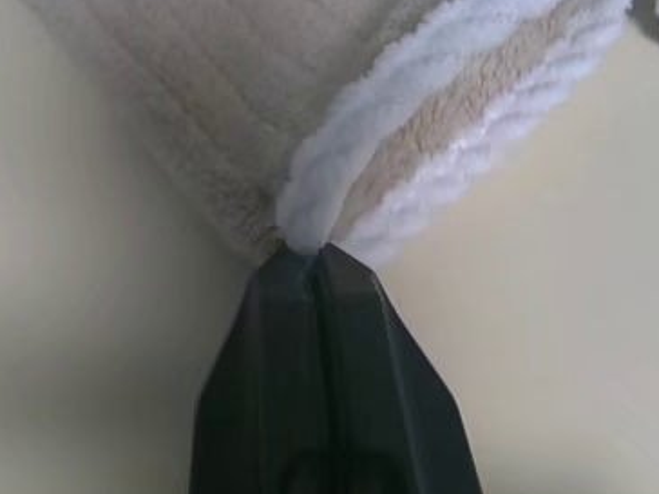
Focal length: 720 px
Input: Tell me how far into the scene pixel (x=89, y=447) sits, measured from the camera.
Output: approx. 15.6 cm
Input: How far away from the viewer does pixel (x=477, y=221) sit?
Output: approx. 15.6 cm
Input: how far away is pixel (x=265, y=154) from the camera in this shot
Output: approx. 14.9 cm
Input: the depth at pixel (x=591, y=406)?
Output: approx. 15.1 cm
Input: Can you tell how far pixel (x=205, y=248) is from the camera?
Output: approx. 16.4 cm
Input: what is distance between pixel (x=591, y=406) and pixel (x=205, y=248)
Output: approx. 8.8 cm
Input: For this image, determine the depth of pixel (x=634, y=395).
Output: approx. 15.2 cm
